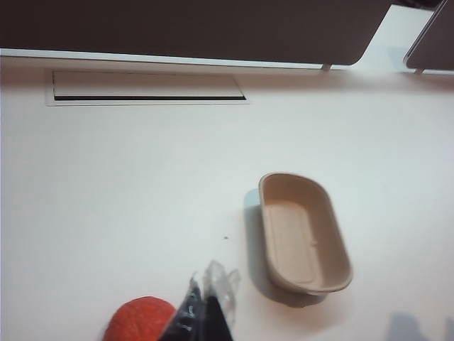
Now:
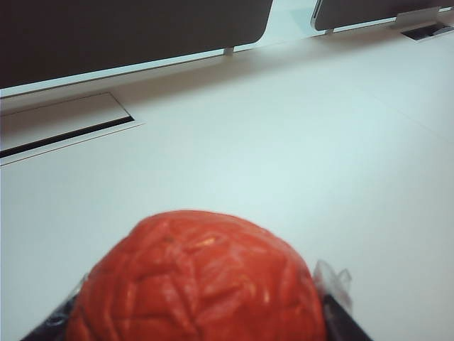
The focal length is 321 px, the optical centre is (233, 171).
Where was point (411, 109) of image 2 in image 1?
out of view
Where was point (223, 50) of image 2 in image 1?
[322, 66]
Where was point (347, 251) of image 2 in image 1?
[385, 230]
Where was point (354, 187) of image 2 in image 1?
[405, 192]
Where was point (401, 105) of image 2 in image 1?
out of view
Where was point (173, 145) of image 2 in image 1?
[270, 124]
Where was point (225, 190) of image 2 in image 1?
[302, 163]
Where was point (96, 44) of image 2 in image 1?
[234, 40]
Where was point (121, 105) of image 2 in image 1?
[239, 87]
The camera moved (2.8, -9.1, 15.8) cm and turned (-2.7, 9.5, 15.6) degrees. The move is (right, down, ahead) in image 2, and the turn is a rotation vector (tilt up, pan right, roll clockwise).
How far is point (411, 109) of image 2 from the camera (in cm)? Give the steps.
Same point in image 1: out of view, so can't triangulate
Estimated depth: about 73.0 cm
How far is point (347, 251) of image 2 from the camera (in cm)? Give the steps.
Same point in image 1: (385, 230)
Lens distortion: small
With the camera's turn undone = (385, 230) rotated by (2.7, -9.5, -15.6) degrees = (331, 178)
Parallax in y = 178 - 251 = -73 px
Pixels from centre = 178 - 171 = 7 px
Depth = (focal length * move down - pixels from centre * move ahead) / parallax = (321 * (-9.1) - 7 * 15.8) / (-73) = (-2921.1 - 110.6) / (-73) = -3031.7 / (-73) = 41.5 cm
